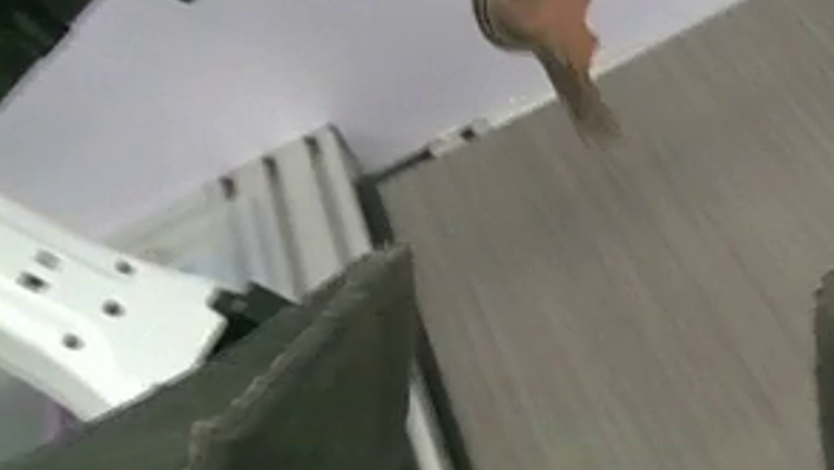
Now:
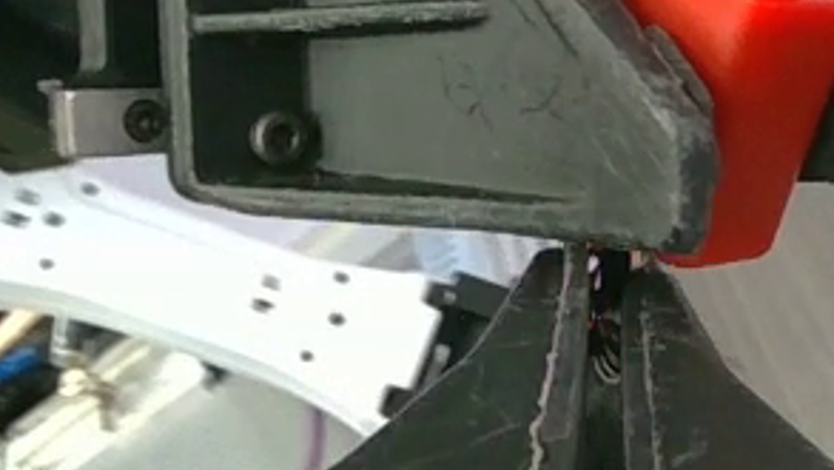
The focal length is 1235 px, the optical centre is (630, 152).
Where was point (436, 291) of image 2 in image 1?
[225, 298]
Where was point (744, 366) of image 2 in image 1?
[508, 432]
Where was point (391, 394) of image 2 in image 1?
[159, 395]
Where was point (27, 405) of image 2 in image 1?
out of view
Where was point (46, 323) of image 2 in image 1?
out of view
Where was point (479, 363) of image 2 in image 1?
on the gripper
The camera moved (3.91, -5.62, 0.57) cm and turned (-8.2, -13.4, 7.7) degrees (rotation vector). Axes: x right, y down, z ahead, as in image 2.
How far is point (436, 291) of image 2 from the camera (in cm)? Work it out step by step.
Same point in image 1: (225, 298)
Lens distortion: small
Without the rotation = (225, 298) rotated by (8.2, 13.4, -7.7) degrees = (539, 149)
Disparity in y = 149 - 291 = -142 px
Pixels from centre = 149 - 152 = -3 px
Depth = (focal length * move down - pixels from centre * move ahead) / disparity = (1235 * (-5.62) - (-3) * 0.57) / (-142) = (-6940.7 - (-1.71)) / (-142) = -6938.99 / (-142) = 48.9 cm
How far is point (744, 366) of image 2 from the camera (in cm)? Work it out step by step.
Same point in image 1: (508, 432)
Lens distortion: small
Without the rotation = (508, 432) rotated by (8.2, 13.4, -7.7) degrees = (824, 246)
Disparity in y = 246 - 366 = -120 px
Pixels from centre = 246 - 152 = 94 px
Depth = (focal length * move down - pixels from centre * move ahead) / disparity = (1235 * (-5.62) - 94 * 0.57) / (-120) = (-6940.7 - 53.58) / (-120) = -6994.28 / (-120) = 58.3 cm
